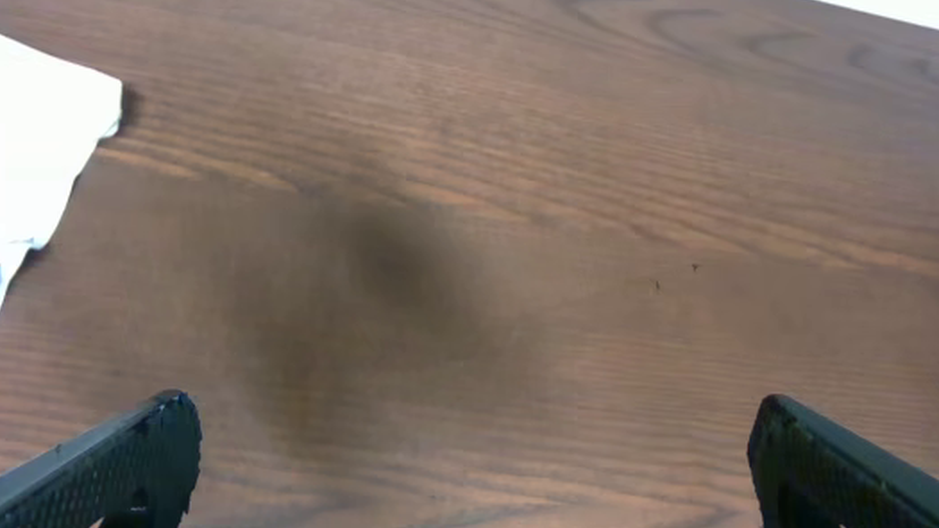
Looking down the gripper's axis, the fingertips are behind the cloth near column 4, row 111 by 247 mm.
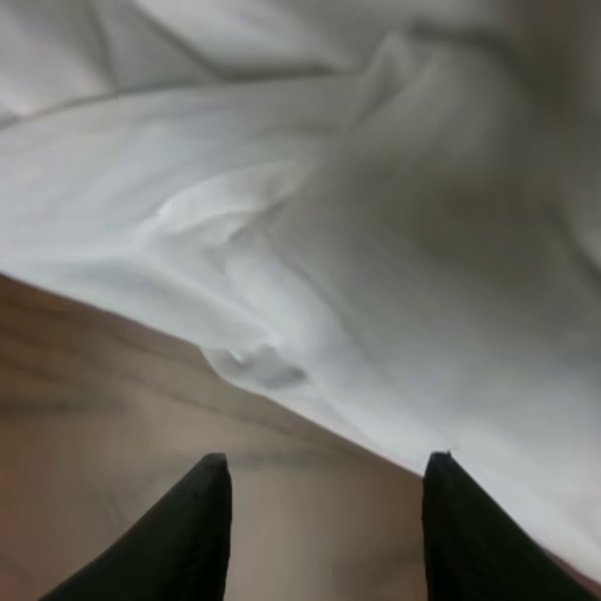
Looking down the gripper's axis, the fingertips are behind the cloth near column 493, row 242 by 96 mm.
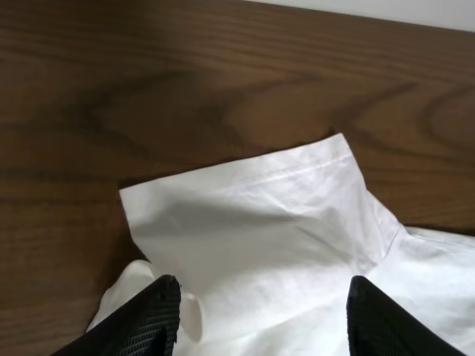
Looking down the gripper's axis, the fingertips are behind the cloth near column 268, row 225 by 126 mm.
